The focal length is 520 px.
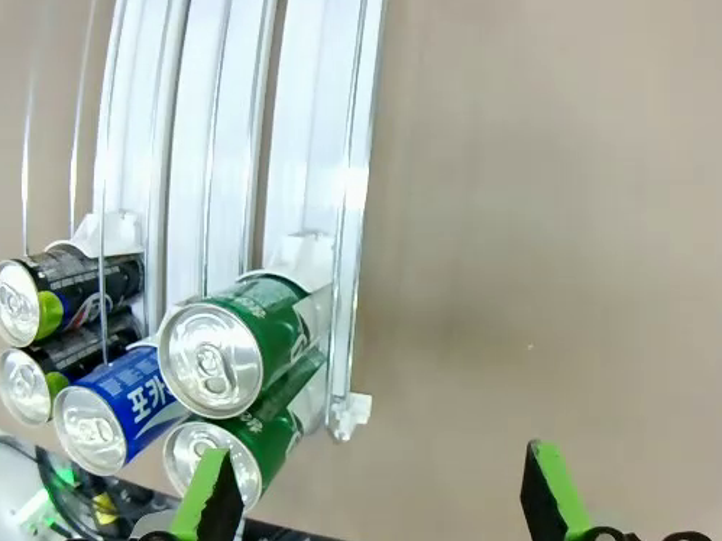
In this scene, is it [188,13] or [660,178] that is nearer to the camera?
[660,178]

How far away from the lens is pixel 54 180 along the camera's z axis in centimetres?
38.8

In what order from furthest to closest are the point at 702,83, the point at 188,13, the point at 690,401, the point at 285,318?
the point at 188,13
the point at 690,401
the point at 702,83
the point at 285,318

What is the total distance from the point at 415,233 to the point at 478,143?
0.224 ft

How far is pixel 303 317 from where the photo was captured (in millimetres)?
268

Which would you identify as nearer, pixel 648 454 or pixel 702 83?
pixel 702 83

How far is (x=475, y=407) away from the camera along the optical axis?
1.115ft

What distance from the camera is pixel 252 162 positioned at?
33.8 centimetres

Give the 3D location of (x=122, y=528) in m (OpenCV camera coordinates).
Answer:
(-0.332, 0.347, 0.610)

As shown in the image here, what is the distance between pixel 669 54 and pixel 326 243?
25.3cm

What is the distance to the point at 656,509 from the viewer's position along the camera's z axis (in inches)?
12.70

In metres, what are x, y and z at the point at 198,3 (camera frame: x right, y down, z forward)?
(-0.116, -0.189, 0.329)

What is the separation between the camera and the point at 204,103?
34.0 cm

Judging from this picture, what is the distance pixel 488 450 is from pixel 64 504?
621 mm

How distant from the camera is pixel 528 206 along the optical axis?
31.1cm

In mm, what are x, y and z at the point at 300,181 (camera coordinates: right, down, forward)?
(-39, -57, 334)

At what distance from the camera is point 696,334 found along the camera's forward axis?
0.979 ft

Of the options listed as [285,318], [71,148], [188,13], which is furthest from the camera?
[71,148]

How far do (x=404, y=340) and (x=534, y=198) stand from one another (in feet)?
0.41

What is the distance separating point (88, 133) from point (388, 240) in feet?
0.83

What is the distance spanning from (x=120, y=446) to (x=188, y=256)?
15.5 cm

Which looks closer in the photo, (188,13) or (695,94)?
(695,94)

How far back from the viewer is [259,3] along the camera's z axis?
0.32m
